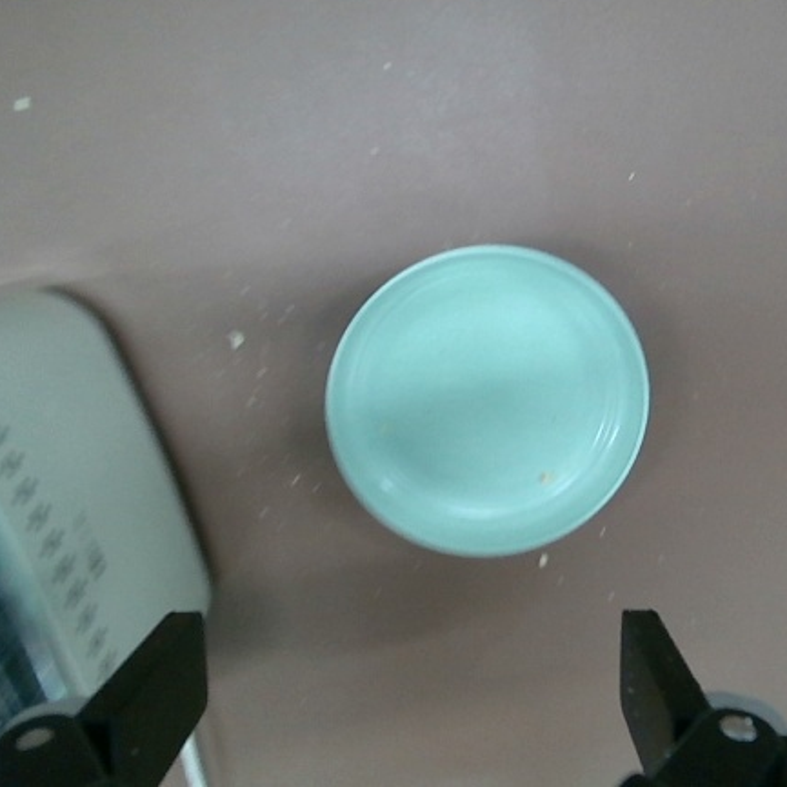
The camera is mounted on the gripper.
The pale green plate seen at [489, 398] is roughly 201 millimetres across.
The distance from the camera to the pale green plate seen at [489, 398] is 452 millimetres.
Measured from the camera, the toaster seen at [9, 497] is 292 millimetres away.
The toaster seen at [9, 497] lies at a distance from the pale green plate seen at [489, 398] of about 264 millimetres.
